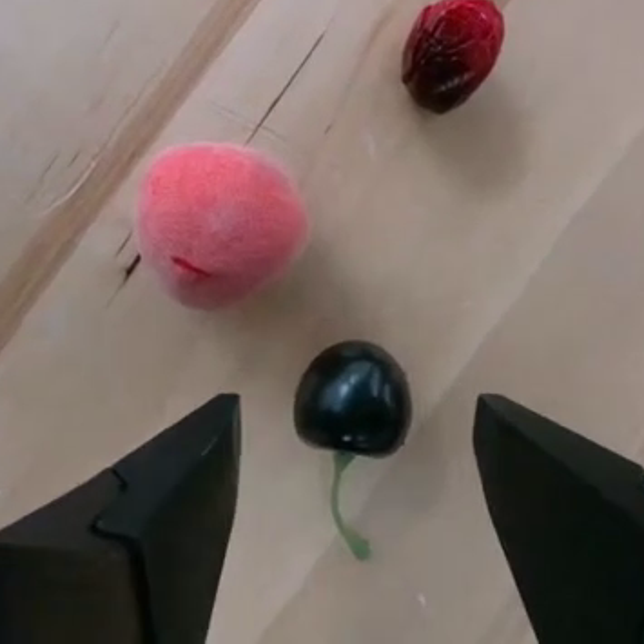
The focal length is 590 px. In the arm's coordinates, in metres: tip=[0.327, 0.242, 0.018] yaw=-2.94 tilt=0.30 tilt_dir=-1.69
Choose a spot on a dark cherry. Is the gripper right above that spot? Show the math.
Dark cherry: pixel (351, 398)
Going straight down, the gripper lands at: (360, 412)
Error right in the picture ≈ -0.001 m
Error up in the picture ≈ 0.003 m
Picture right, in the arm's axes = (cos(yaw), sin(yaw)) = (cos(-2.94), sin(-2.94)) = (-0.980, -0.200)
Picture up, in the arm's axes = (-sin(yaw), cos(yaw)) = (0.200, -0.980)
Move = error right × picture right + error up × picture up = -0.001 × (-0.980, -0.200) + 0.003 × (0.200, -0.980) = (0.002, -0.003) m
New position = tip + move = (0.327, 0.242) + (0.002, -0.003) = (0.329, 0.239) m
Distance to move = √(0.002² + (-0.003)²) = 0.004 m
Lined up (within 0.02 m)? 0.004 < 0.02, so yes
